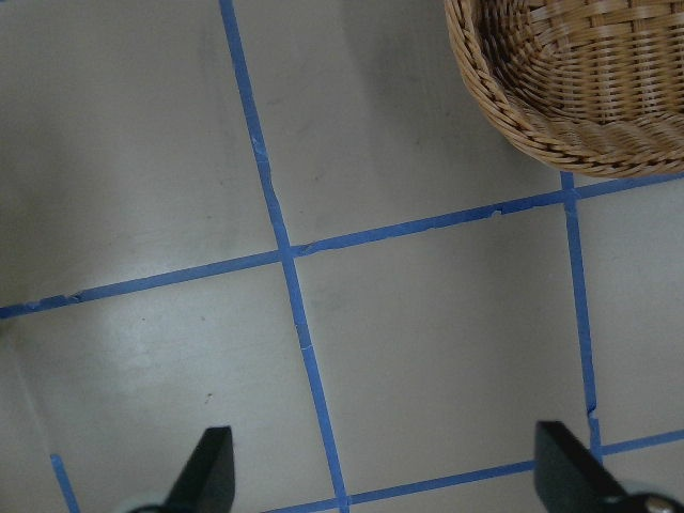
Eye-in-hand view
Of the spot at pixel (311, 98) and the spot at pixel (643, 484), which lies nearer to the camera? spot at pixel (311, 98)
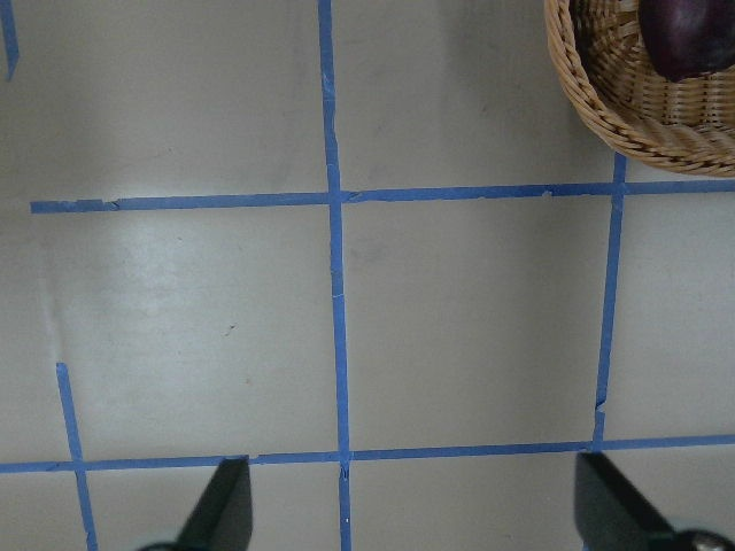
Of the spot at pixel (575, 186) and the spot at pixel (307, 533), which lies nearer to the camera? spot at pixel (575, 186)
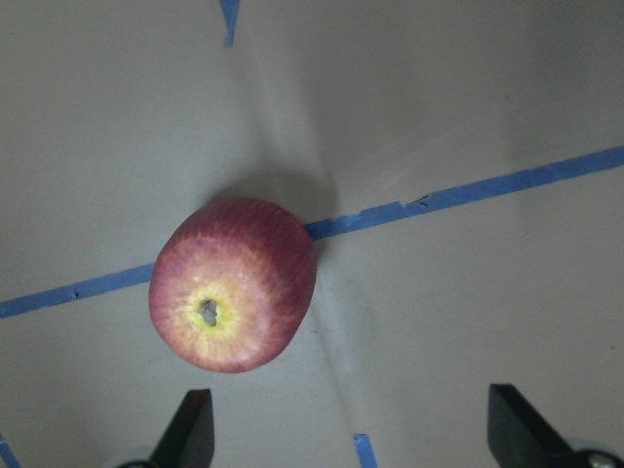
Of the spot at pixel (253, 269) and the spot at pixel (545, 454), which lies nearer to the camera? spot at pixel (545, 454)
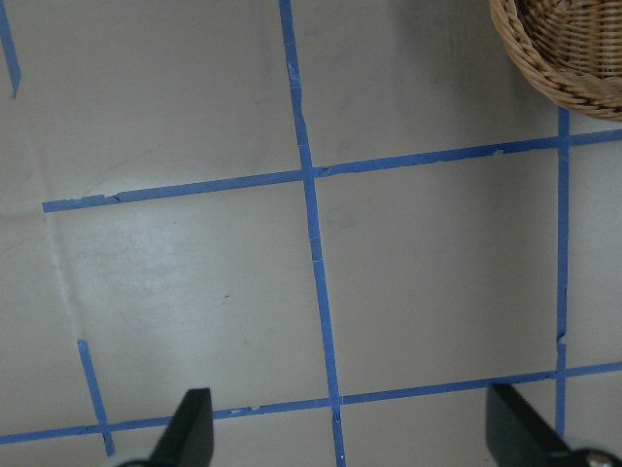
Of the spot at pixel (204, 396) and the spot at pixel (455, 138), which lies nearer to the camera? spot at pixel (204, 396)
